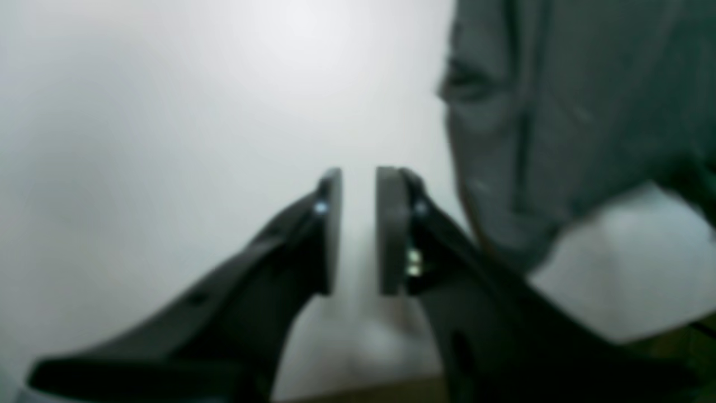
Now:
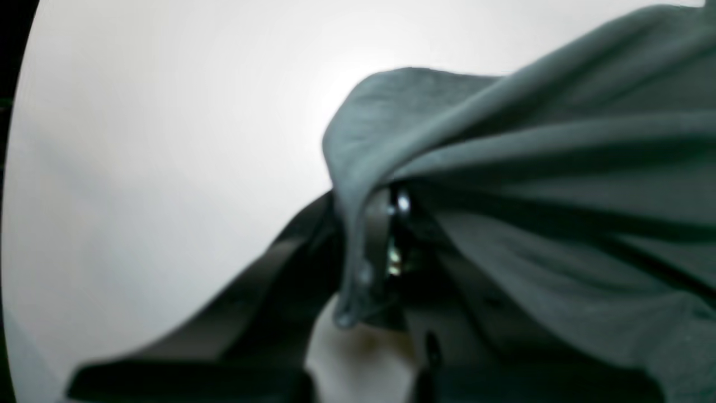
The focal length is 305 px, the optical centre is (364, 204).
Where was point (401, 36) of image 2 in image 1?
out of view
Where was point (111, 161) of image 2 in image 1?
out of view
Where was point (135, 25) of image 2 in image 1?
out of view
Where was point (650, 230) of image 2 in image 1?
out of view
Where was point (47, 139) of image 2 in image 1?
out of view
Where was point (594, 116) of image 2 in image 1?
out of view
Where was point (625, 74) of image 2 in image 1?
out of view
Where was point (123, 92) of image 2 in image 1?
out of view
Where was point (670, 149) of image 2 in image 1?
out of view
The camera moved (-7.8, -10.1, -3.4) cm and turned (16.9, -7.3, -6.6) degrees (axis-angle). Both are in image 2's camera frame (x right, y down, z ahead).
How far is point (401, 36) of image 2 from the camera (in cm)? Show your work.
Same point in image 1: out of view, so can't triangulate
Estimated depth ≈ 22.5 cm
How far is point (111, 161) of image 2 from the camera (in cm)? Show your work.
Same point in image 1: out of view, so can't triangulate
Estimated depth ≈ 22.8 cm
